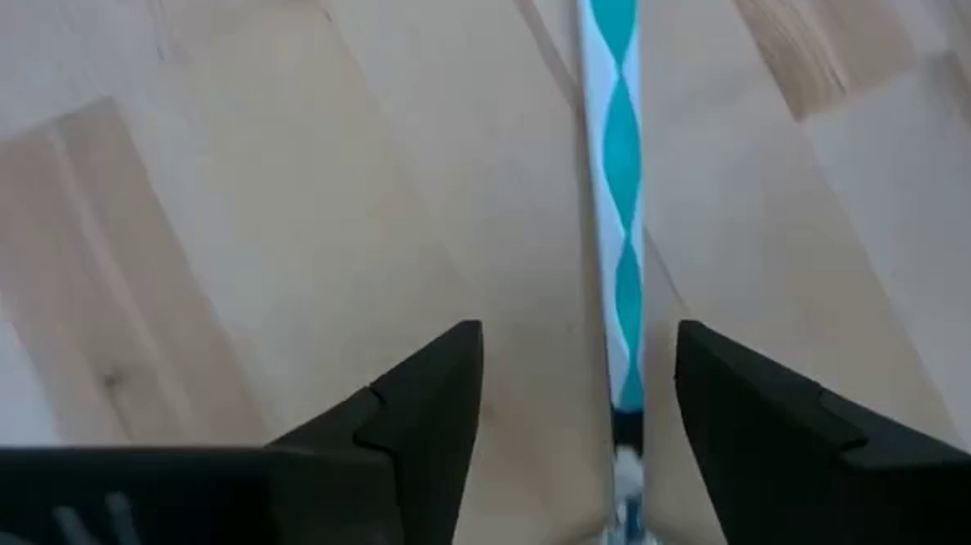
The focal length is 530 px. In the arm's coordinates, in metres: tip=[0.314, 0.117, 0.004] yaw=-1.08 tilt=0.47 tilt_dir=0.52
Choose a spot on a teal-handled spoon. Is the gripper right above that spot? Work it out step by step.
Teal-handled spoon: at (618, 171)
Spot straight below the gripper: (582, 339)
Error right in the image ≈ 0.007 m
Error up in the image ≈ 0.036 m
Image right, in the arm's axes = (cos(yaw), sin(yaw)) = (cos(-1.08), sin(-1.08)) = (0.471, -0.882)
Image up, in the arm's axes = (-sin(yaw), cos(yaw)) = (0.882, 0.471)
Move = error right * image right + error up * image up = 0.007 * (0.471, -0.882) + 0.036 * (0.882, 0.471) = (0.035, 0.011) m
Target = tip + move = (0.314, 0.117) + (0.035, 0.011) = (0.349, 0.128) m
Length of the move = sqrt(0.035^2 + 0.011^2) = 0.037 m
Lined up (within 0.02 m)? 0.037 >= 0.02, so no
